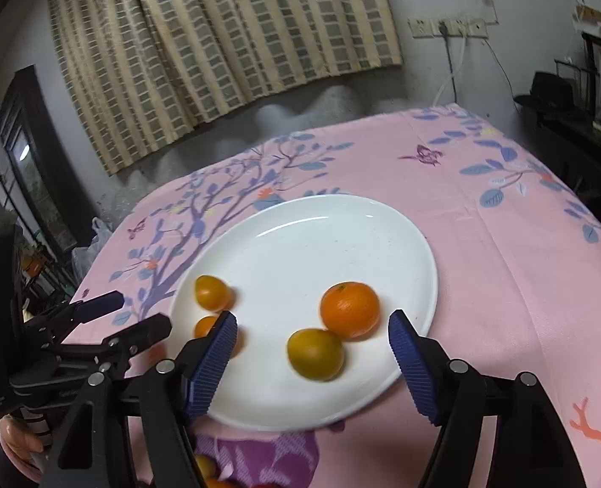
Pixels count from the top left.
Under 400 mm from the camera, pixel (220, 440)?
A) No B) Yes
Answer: B) Yes
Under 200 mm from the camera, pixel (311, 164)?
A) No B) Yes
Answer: A) No
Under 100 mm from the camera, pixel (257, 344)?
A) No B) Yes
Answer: A) No
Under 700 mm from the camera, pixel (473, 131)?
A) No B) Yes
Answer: B) Yes
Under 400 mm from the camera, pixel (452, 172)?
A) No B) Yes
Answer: B) Yes
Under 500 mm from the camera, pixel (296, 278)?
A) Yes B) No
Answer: A) Yes
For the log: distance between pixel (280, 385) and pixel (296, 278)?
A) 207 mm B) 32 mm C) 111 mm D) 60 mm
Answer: C) 111 mm
